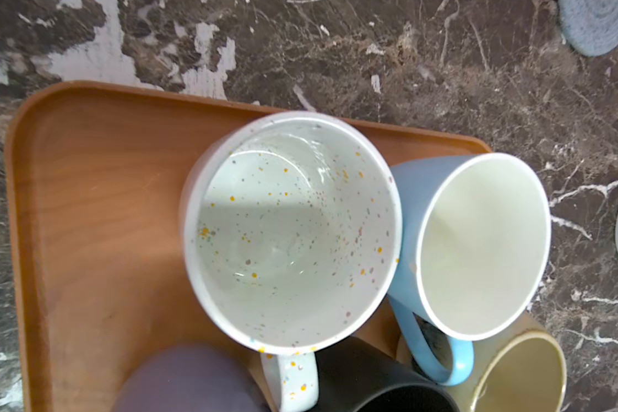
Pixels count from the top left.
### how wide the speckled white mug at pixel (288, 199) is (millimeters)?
88 mm

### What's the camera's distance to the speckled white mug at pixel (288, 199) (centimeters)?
22.8 cm

